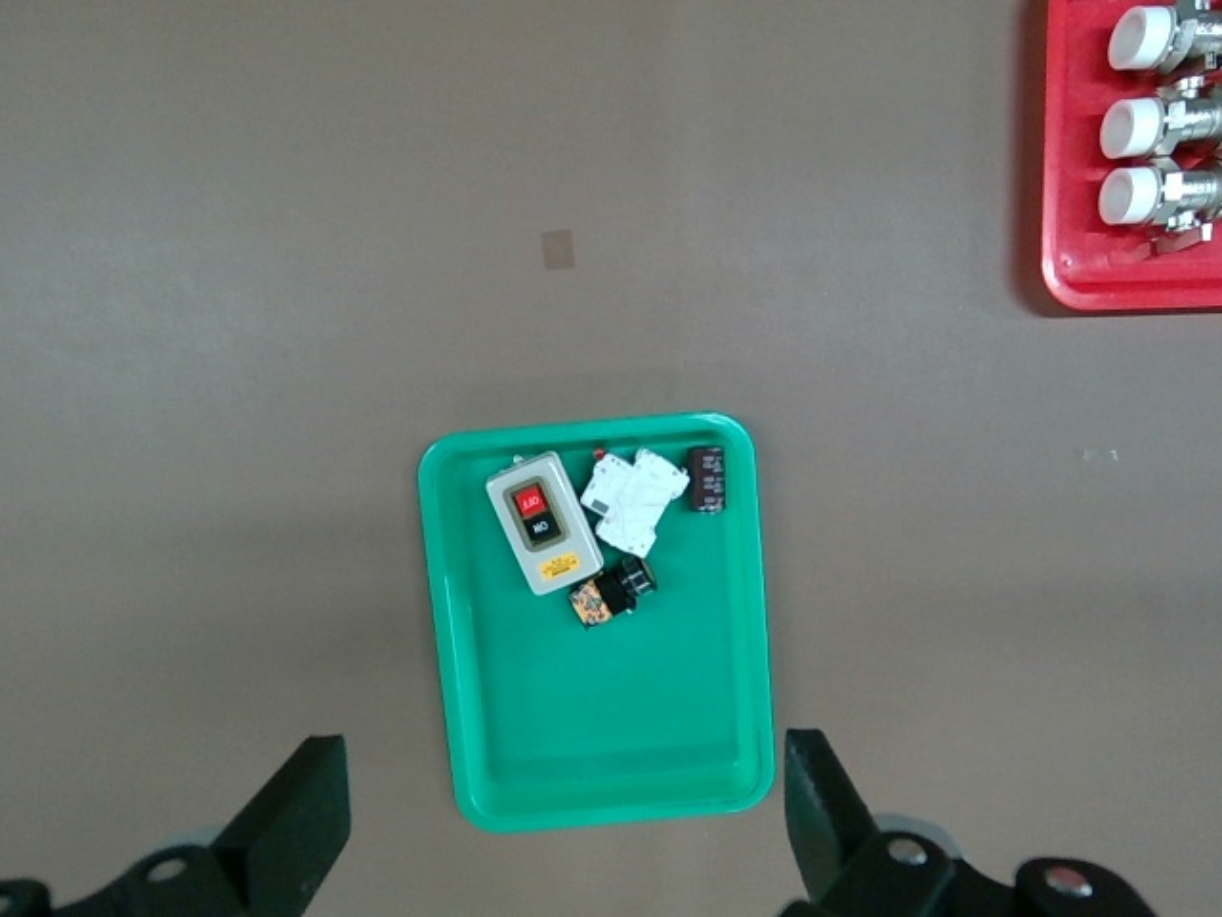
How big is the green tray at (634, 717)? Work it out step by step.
Physical span: about 32.9 cm
Edges: (582, 422), (617, 819)
Apparent span = sqrt((617 - 582)^2 + (819 - 422)^2) = 399 px
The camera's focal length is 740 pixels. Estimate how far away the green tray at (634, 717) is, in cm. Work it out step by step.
Depth = focal length * physical span / apparent span = 740 * 32.9 / 399 = 61.0 cm
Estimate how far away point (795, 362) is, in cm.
59.4
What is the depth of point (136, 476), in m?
0.599
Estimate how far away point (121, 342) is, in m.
0.586
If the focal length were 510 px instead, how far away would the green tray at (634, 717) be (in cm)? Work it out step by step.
Depth = focal length * physical span / apparent span = 510 * 32.9 / 399 = 42.1 cm
